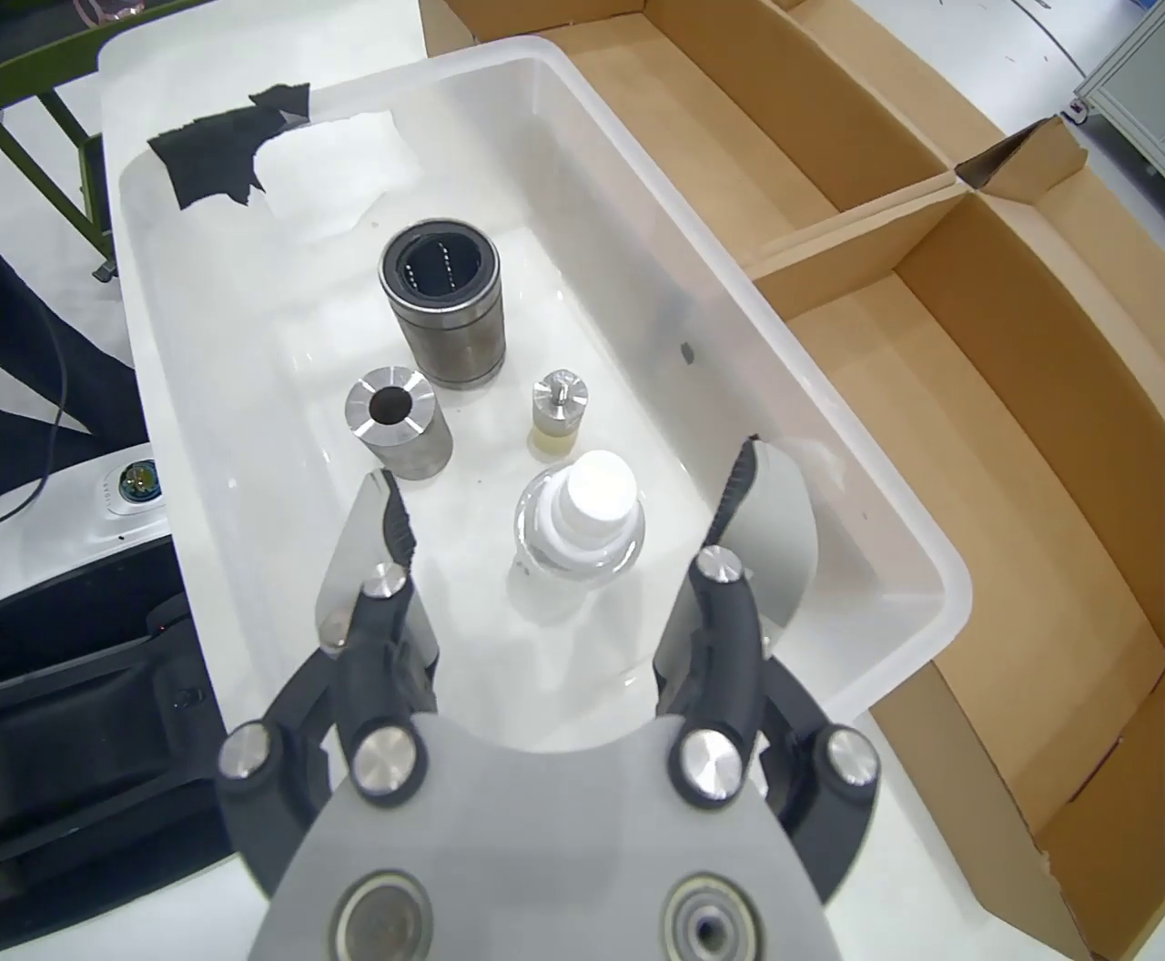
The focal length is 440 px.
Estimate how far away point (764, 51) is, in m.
0.290
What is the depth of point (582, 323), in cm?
25.8
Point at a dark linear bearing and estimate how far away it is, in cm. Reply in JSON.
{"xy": [441, 300], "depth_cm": 17.8}
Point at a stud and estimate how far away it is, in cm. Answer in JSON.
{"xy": [557, 410], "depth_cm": 19.3}
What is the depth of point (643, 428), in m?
0.241
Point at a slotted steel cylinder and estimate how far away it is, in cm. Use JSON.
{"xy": [398, 431], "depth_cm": 17.9}
